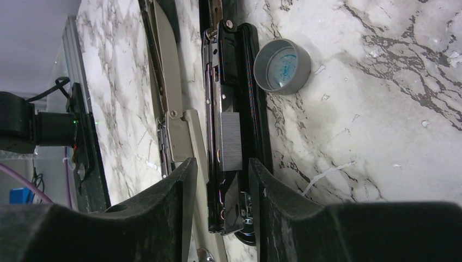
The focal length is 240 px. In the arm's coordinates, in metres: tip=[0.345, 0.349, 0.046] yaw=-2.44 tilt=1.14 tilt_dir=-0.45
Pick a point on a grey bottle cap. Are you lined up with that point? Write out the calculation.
Grey bottle cap: at (283, 61)
Where the gripper would land if lowered straight down: (224, 162)
Error right in the picture ~ 0.030 m
Error up in the picture ~ 0.065 m
Picture right, in the arm's axes = (cos(yaw), sin(yaw)) = (cos(-2.44), sin(-2.44)) = (-0.764, -0.645)
Picture up, in the arm's axes = (-sin(yaw), cos(yaw)) = (0.645, -0.764)
Move = error right * picture right + error up * picture up = 0.030 * (-0.764, -0.645) + 0.065 * (0.645, -0.764) = (0.019, -0.069) m
Goal = tip + move = (0.345, 0.349) + (0.019, -0.069) = (0.364, 0.280) m
Length of the move = sqrt(0.019**2 + (-0.069)**2) = 0.072 m
Lined up (within 0.02 m)? 0.072 >= 0.02, so no
